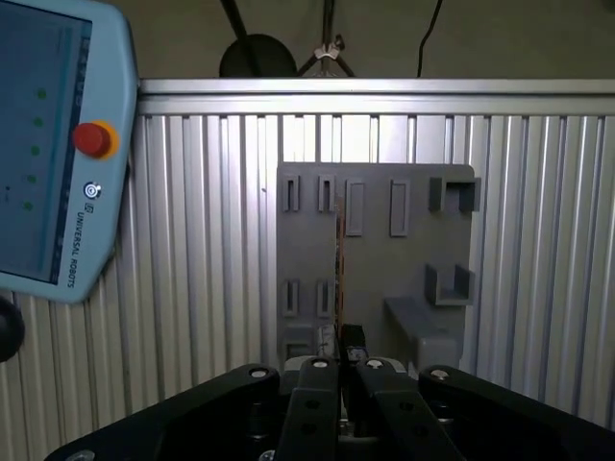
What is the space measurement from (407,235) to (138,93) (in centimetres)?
32.0

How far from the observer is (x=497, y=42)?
1242mm

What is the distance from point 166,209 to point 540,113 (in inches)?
16.09

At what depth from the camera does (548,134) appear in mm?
396

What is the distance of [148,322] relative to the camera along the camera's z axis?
0.423 m

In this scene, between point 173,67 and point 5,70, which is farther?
point 173,67

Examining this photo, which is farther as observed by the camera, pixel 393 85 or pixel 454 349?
pixel 393 85

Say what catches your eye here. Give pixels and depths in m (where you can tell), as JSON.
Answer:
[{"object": "teach pendant", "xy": [48, 143], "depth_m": 0.368}, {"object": "grey fixture plate", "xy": [385, 259], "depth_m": 0.406}, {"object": "ram", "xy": [337, 259]}]

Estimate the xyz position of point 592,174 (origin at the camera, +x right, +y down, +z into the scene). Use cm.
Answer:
(30.3, -6.4, 40.0)

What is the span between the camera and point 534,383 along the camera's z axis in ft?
1.405

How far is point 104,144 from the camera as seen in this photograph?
0.349m

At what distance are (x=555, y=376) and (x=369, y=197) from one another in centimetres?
29.7

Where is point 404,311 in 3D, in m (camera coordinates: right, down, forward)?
(0.093, 0.075, 0.368)

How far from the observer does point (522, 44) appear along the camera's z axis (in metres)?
1.242

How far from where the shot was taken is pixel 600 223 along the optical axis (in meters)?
0.406

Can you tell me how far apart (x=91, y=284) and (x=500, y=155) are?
44.8cm

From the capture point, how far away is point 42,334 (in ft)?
1.406

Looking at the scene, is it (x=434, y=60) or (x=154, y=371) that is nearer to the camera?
(x=154, y=371)
